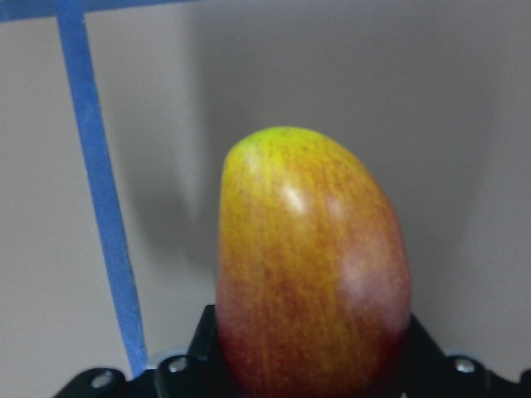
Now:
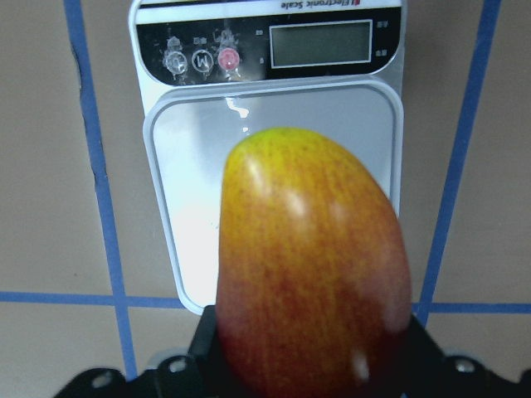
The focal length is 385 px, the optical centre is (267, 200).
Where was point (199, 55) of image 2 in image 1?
out of view
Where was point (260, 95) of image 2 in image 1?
out of view
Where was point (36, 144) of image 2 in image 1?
out of view
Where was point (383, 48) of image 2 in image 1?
out of view
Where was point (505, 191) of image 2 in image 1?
out of view
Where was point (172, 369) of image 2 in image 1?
on the gripper
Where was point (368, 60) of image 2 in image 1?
out of view
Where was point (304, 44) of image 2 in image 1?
out of view
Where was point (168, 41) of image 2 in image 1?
out of view
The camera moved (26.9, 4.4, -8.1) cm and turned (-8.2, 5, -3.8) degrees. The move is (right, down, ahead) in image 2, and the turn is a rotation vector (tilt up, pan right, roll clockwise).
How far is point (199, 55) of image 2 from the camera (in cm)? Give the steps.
In image 1: out of view, so can't triangulate
Depth: about 20.8 cm
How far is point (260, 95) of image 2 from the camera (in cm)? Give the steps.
In image 1: out of view, so can't triangulate
Depth: about 20.2 cm
